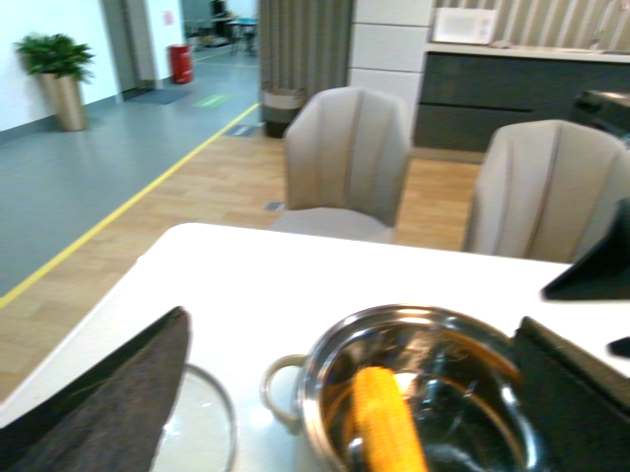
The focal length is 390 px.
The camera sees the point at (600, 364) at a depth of 8 centimetres.
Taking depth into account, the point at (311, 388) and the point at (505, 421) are 19 centimetres apart.
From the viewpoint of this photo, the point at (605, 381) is 7 centimetres away.
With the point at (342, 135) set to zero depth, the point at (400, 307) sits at -106 centimetres.
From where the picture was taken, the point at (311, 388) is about 35 centimetres away.
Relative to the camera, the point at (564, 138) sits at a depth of 110 centimetres.
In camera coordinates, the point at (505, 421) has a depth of 38 centimetres.
